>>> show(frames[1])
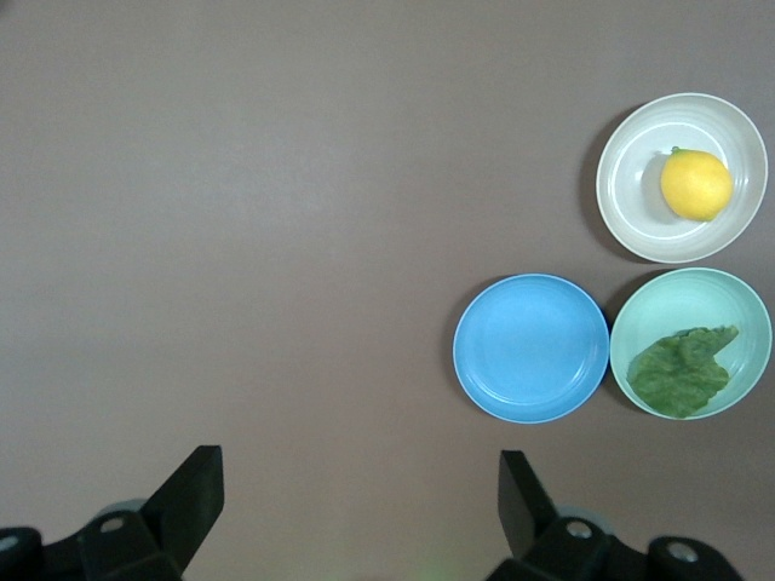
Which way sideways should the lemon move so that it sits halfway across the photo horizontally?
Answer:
Left
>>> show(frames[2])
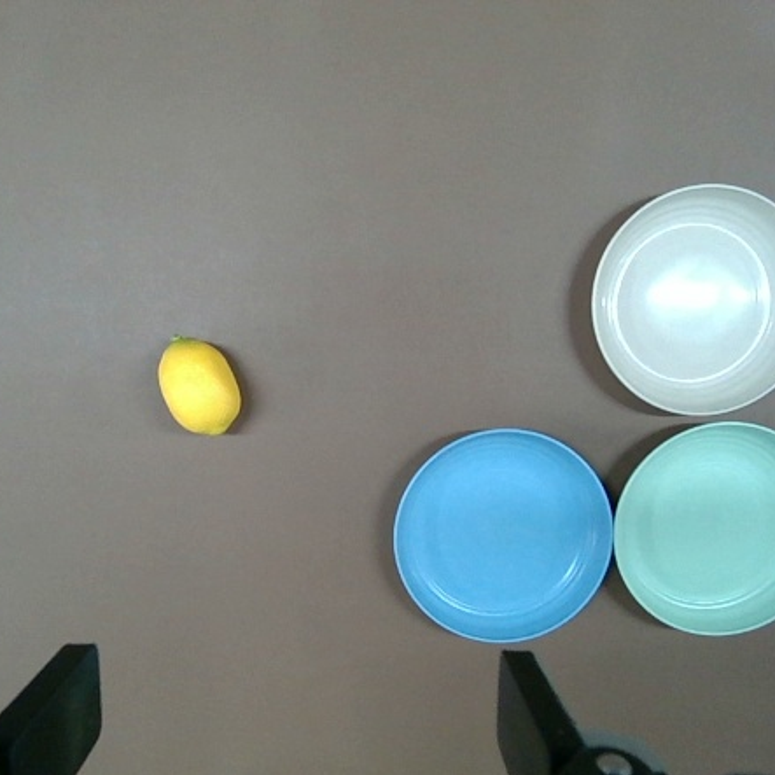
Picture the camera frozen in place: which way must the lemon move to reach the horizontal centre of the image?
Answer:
Right
